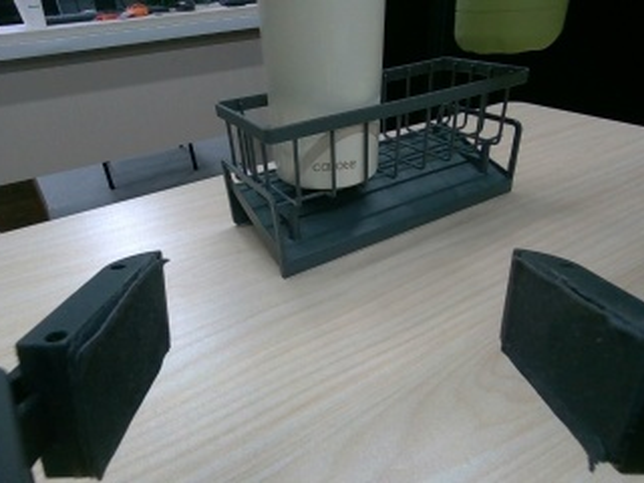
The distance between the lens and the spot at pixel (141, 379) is 0.085 m.
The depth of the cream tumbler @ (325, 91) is 0.275 m.
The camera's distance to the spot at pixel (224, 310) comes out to 0.275 m.
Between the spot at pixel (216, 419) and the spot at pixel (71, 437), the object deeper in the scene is the spot at pixel (216, 419).
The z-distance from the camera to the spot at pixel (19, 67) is 1.214 m.
